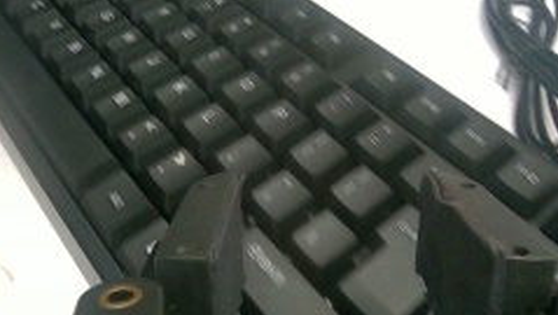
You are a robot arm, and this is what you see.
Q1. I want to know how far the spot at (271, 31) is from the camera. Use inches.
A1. 8.0

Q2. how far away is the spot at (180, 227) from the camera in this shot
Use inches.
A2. 3.2

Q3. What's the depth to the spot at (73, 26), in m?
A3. 0.216

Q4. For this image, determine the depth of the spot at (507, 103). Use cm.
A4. 20.1

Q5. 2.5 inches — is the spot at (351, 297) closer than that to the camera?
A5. no

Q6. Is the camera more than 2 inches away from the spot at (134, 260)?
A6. yes

